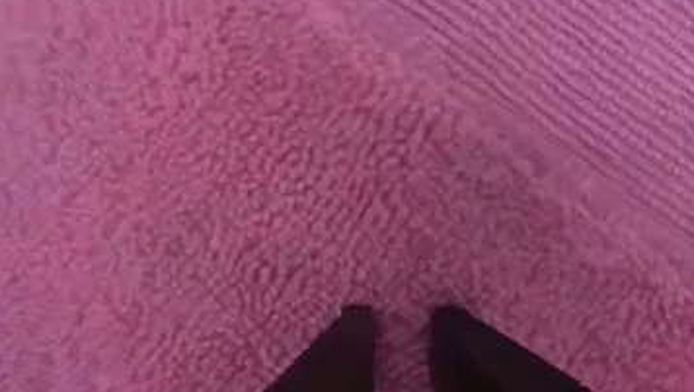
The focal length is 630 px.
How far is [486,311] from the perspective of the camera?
0.346 ft

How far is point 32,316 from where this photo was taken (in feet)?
0.382

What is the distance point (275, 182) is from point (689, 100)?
69mm

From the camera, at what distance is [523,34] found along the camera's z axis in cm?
10.6

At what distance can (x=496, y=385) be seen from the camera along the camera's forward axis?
74 mm

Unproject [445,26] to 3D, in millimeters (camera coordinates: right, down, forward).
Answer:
(16, -28, 107)

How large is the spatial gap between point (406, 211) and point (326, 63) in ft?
0.093

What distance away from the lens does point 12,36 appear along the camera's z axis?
0.115m

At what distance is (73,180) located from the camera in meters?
0.114

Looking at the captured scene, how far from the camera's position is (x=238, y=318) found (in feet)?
0.365

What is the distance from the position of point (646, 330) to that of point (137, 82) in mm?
95

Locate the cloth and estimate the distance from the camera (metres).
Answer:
(303, 158), 0.109 metres

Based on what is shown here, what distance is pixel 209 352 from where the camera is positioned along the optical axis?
0.112 m

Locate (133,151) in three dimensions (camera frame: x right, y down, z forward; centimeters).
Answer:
(-3.8, -0.8, 11.3)
